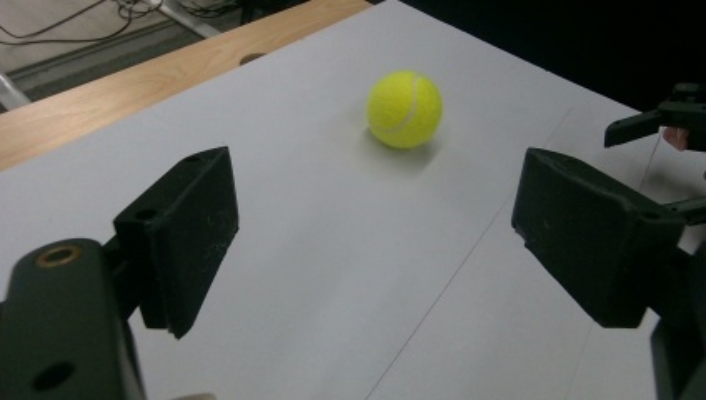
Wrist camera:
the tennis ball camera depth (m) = 0.292
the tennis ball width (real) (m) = 0.063
